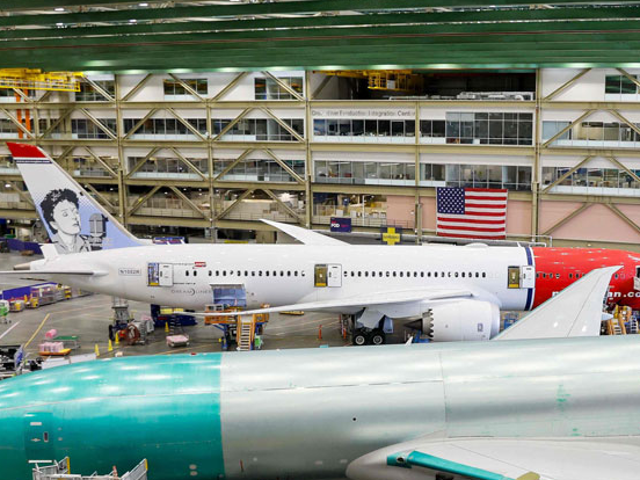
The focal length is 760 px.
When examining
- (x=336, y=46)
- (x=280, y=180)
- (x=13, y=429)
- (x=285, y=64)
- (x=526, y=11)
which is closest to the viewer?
(x=13, y=429)

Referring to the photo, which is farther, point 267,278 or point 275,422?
point 267,278

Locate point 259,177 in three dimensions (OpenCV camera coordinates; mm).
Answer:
(-5161, -5285, 64842)

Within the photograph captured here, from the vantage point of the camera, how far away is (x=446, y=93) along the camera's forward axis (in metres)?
72.8

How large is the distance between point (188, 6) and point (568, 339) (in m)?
21.8

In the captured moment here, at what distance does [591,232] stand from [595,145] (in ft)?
20.9

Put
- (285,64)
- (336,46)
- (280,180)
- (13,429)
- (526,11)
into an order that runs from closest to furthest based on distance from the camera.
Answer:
(13,429) < (526,11) < (336,46) < (285,64) < (280,180)

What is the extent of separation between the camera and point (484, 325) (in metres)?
32.2

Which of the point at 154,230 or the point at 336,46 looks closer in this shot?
the point at 336,46

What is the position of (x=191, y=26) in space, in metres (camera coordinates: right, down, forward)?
(-6.17, -10.33, 36.91)

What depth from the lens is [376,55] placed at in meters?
45.9

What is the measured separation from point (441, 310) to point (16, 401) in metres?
18.8

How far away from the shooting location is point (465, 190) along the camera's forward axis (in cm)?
5566

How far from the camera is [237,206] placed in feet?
217

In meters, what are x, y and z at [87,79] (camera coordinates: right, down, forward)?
(-20.82, -14.41, 68.95)

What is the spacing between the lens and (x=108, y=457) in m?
18.4

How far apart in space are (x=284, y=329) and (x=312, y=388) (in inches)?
863

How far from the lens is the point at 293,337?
3885cm

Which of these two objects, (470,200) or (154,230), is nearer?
(470,200)

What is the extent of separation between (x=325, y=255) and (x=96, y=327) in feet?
45.6

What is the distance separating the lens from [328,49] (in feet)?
147

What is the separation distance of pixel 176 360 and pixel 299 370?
11.2 feet

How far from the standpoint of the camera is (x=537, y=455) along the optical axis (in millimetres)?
17494
